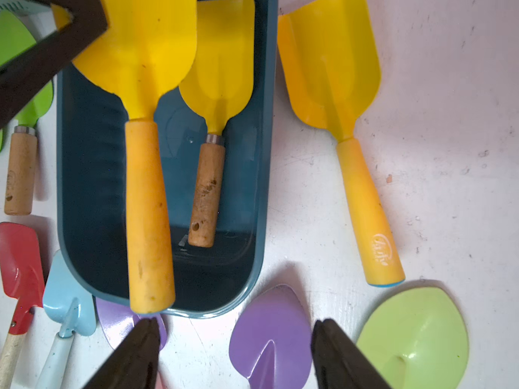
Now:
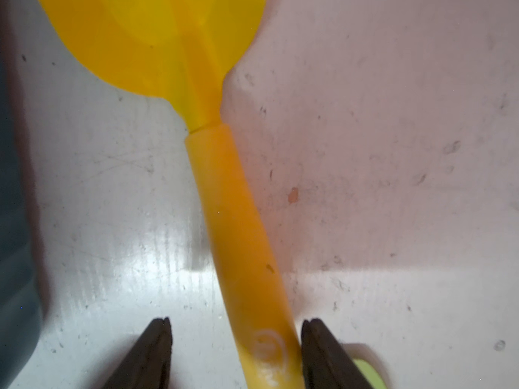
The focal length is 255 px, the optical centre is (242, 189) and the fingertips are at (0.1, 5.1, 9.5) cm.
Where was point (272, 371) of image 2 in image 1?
[384, 257]
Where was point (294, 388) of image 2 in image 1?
[398, 266]
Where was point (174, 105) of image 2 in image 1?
[331, 131]
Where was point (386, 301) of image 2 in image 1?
[453, 249]
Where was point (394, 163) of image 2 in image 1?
[449, 162]
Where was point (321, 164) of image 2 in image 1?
[405, 162]
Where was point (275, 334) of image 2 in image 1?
[385, 237]
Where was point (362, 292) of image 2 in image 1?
[435, 242]
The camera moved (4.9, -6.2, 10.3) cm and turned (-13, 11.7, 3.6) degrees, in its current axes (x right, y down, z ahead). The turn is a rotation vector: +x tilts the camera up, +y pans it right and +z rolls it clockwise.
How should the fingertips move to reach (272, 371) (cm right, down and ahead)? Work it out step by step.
Match in image 1: (384, 257)
Lens distortion: small
Without the rotation = (384, 257) rotated by (13, -11.7, -3.6) degrees = (321, 188)
Disparity in y = 188 - 371 = -183 px
Pixels from centre = 188 - 189 = -1 px
Depth = (focal length * move down - pixels from centre * move ahead) / disparity = (255 * (-6.2) - (-1) * 10.3) / (-183) = (-1581 - (-10.3)) / (-183) = -1570.7 / (-183) = 8.6 cm
Right of the camera: about 1.0 cm
Down from the camera: about 5.7 cm
Offset = (right, down, depth) - fingertips = (1.0, 5.7, 8.6) - (0.1, 5.1, 9.5) = (0.9, 0.6, -0.9) cm
Would closing now pinch that exact spot? yes
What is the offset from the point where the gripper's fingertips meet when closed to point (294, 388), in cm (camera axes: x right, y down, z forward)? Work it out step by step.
Match in image 1: (398, 266)
Lens distortion: small
Without the rotation = (398, 266) rotated by (13, -11.7, -3.6) degrees = (332, 195)
Disparity in y = 195 - 388 = -193 px
Pixels from centre = 195 - 189 = 6 px
Depth = (focal length * move down - pixels from centre * move ahead) / disparity = (255 * (-6.2) - 6 * 10.3) / (-193) = (-1581 - 61.8) / (-193) = -1642.8 / (-193) = 8.5 cm
Right of the camera: about 1.8 cm
Down from the camera: about 6.2 cm
Offset = (right, down, depth) - fingertips = (1.8, 6.2, 8.5) - (0.1, 5.1, 9.5) = (1.7, 1.1, -1.0) cm
Would closing now pinch that exact spot? yes
